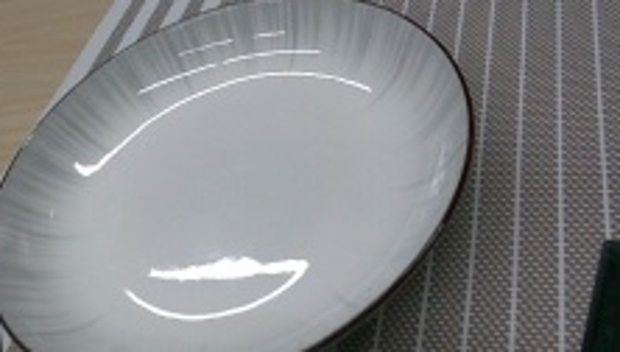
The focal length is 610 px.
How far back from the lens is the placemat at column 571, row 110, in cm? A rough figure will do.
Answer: 23 centimeters from the camera.
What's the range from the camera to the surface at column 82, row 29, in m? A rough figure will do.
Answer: Close to 0.37 meters.
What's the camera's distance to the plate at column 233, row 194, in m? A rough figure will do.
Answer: About 0.24 meters from the camera.
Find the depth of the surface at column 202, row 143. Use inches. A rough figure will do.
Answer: About 11 inches.
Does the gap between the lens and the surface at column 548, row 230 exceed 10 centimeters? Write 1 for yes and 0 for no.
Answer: 1
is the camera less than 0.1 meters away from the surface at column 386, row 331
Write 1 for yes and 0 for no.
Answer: 0
